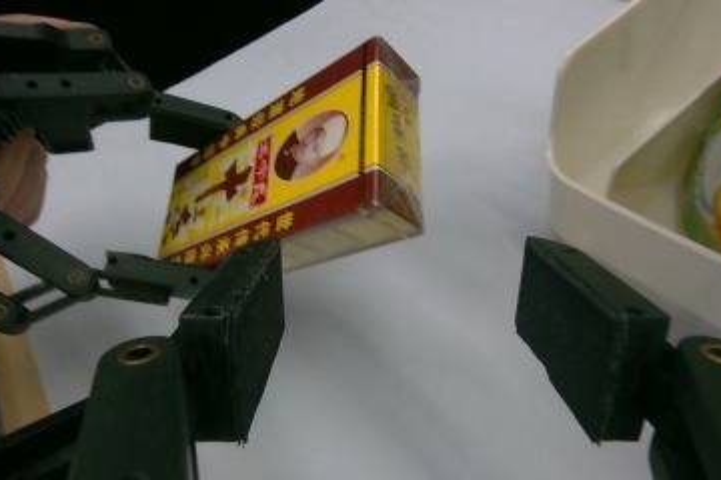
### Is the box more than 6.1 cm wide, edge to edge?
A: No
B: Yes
B

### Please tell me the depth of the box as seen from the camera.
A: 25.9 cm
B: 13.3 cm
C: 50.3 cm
B

